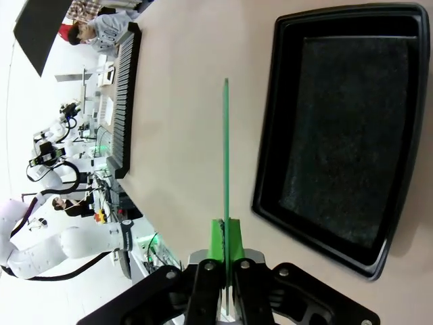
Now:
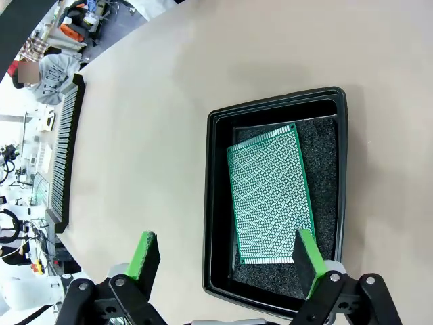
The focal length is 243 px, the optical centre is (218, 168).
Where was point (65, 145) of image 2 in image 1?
[125, 93]
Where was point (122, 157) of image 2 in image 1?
[183, 96]
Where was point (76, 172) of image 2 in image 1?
[136, 120]
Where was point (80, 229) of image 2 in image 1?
[141, 174]
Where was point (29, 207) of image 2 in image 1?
[92, 159]
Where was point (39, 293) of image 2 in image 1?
[97, 240]
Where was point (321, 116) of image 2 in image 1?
[400, 39]
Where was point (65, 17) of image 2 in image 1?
out of view
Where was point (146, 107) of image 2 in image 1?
[205, 42]
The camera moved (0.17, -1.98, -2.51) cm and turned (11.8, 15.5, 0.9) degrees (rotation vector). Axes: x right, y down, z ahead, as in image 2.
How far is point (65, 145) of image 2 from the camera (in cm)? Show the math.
In image 1: (125, 93)
Lens distortion: too large to triangulate
Estimated depth ≈ 62.9 cm
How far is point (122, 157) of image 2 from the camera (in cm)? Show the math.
In image 1: (183, 96)
Lens distortion: too large to triangulate
Estimated depth ≈ 42.1 cm
